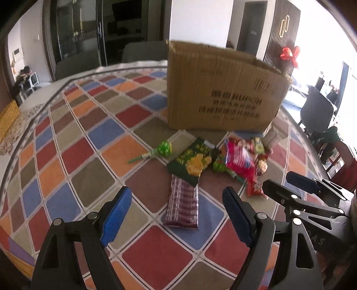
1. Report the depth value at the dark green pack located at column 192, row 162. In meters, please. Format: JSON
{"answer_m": 0.203}
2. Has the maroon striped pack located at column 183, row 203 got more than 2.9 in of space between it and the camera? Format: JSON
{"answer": true}
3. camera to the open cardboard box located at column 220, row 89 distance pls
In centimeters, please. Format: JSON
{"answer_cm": 19.2}
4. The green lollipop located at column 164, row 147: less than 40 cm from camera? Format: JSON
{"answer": true}
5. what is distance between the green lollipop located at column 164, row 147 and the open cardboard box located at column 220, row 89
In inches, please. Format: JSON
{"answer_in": 5.1}
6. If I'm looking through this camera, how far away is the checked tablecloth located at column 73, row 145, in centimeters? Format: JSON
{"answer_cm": 22.7}
